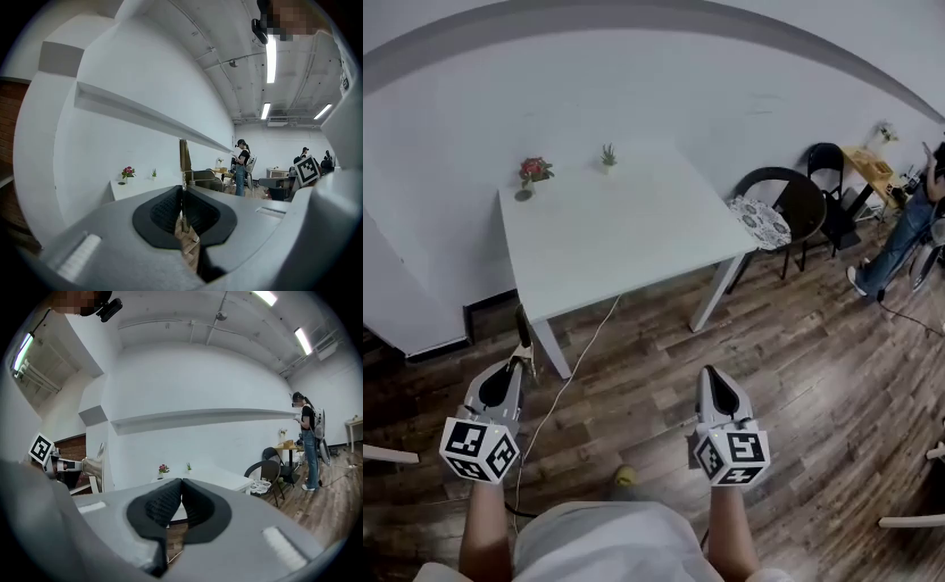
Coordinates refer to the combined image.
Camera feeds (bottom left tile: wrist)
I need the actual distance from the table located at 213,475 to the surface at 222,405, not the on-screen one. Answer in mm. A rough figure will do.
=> 878
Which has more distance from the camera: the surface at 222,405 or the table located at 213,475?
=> surface at 222,405
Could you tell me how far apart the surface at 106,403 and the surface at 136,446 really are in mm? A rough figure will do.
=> 653
